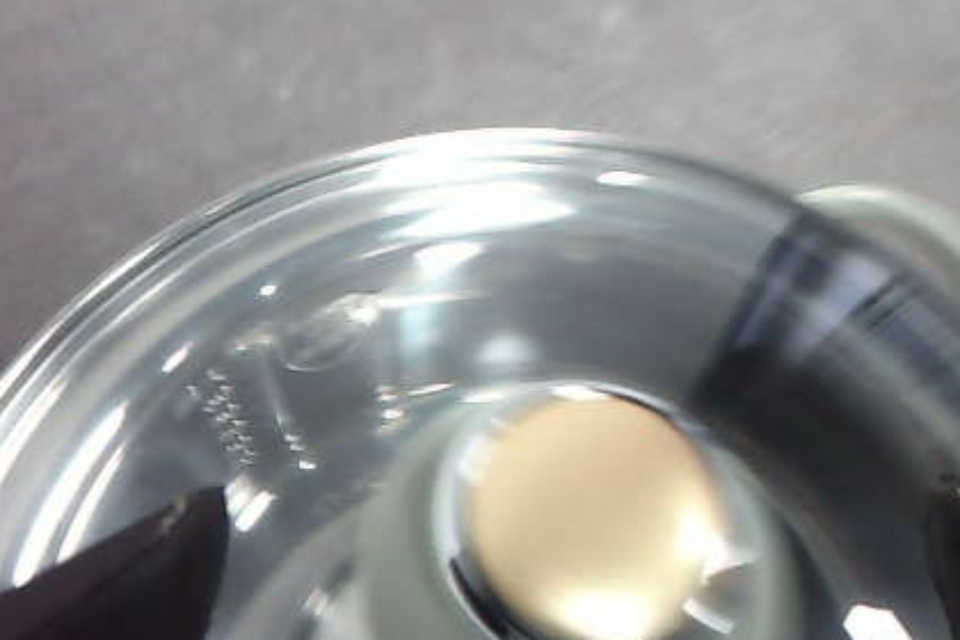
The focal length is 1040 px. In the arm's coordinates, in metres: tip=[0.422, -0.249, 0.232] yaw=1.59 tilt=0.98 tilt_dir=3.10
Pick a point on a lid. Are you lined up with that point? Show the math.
Lid: at (577, 430)
Where the gripper would land, going straight down: (566, 588)
Offset right in the picture: about 0.001 m
Offset up in the picture: about 0.026 m
Picture right, in the arm's axes = (cos(yaw), sin(yaw)) = (cos(1.59), sin(1.59)) = (-0.019, 1.000)
Picture up, in the arm's axes = (-sin(yaw), cos(yaw)) = (-1.000, -0.019)
Move = offset right * picture right + offset up * picture up = 0.001 * (-0.019, 1.000) + 0.026 * (-1.000, -0.019) = (-0.026, 0.001) m
Target = tip + move = (0.422, -0.249) + (-0.026, 0.001) = (0.396, -0.248) m
Distance to move = sqrt((-0.026)^2 + 0.001^2) = 0.026 m
Lined up (within 0.02 m)? 0.026 >= 0.02, so no
